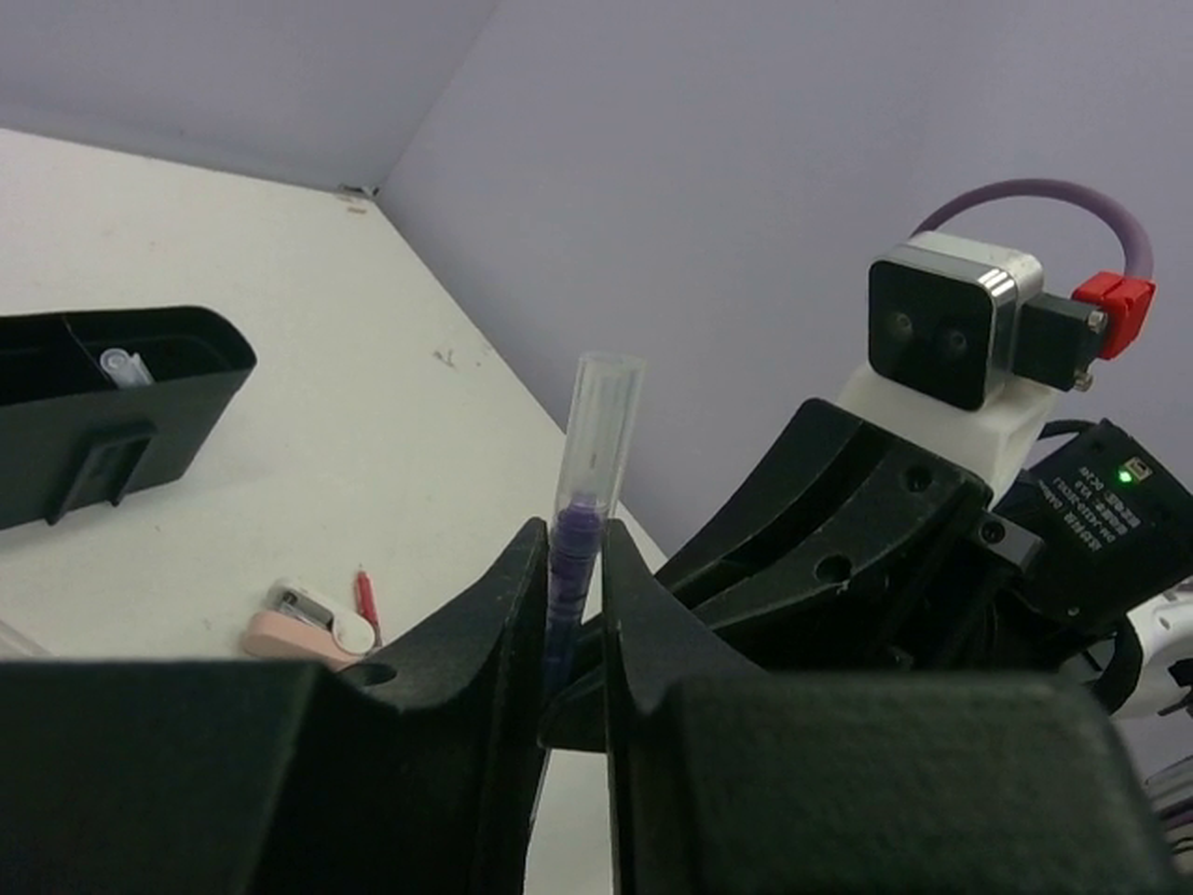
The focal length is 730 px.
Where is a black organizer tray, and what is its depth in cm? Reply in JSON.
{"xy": [84, 439], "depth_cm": 34.2}
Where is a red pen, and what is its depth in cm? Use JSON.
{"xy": [366, 605], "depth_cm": 46.5}
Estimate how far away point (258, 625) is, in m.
0.391
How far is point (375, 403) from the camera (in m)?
0.621
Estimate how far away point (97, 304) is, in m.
0.490
